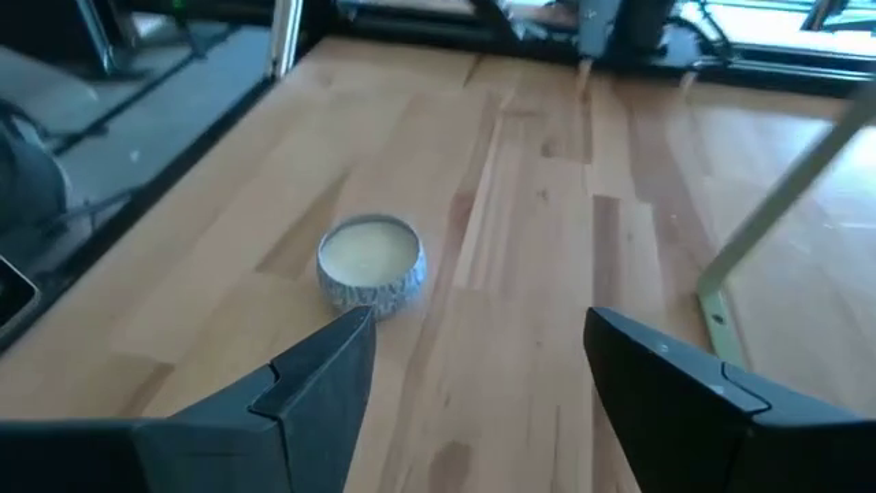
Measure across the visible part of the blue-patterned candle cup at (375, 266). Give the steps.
True size ≈ 5.9 cm
Opposite edges: (318, 266), (426, 266)
Apparent size = 426 - 318 = 108 px
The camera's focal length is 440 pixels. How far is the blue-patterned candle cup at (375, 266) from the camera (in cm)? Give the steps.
Depth = focal length × true size / apparent size = 440 × 5.9 / 108 = 24.0 cm
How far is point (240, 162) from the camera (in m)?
0.358
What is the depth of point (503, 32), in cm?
48.4
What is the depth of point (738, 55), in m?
0.484
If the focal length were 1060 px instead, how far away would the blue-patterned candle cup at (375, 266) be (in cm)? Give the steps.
Depth = focal length × true size / apparent size = 1060 × 5.9 / 108 = 57.9 cm
